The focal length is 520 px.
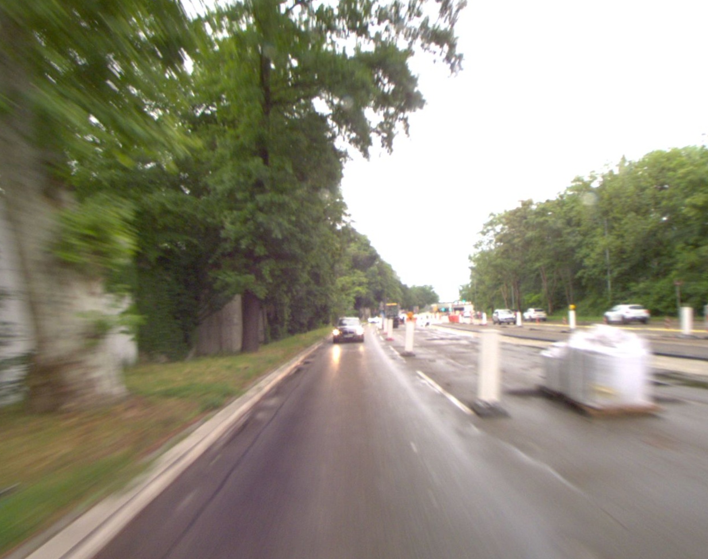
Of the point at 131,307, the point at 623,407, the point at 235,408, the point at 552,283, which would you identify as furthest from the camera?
the point at 552,283

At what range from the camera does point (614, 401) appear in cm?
726

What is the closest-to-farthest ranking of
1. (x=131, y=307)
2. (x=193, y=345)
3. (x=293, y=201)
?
(x=131, y=307) → (x=293, y=201) → (x=193, y=345)

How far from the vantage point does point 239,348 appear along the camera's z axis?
24.9 meters

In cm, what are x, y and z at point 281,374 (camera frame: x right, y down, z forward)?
(-191, 251, 1348)

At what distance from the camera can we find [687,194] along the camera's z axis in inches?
1655

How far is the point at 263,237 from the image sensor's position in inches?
783

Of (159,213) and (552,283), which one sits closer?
(159,213)

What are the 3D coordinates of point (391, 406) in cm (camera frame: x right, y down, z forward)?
(68, 235, 945)

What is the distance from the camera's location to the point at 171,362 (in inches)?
763

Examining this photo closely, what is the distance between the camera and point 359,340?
30.6m

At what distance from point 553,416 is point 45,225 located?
314 inches

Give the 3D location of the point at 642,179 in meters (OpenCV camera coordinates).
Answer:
(26.86, -9.18, 50.34)

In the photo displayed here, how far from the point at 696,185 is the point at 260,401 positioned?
1591 inches

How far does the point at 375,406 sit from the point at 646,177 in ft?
142

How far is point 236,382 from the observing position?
11704 millimetres

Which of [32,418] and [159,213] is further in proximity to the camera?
[159,213]

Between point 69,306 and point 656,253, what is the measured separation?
6036cm

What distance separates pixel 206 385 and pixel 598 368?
753 cm

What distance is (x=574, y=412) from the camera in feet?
25.0

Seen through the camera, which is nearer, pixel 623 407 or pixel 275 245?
pixel 623 407

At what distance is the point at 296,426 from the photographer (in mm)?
7808

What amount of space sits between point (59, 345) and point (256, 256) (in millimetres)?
12187
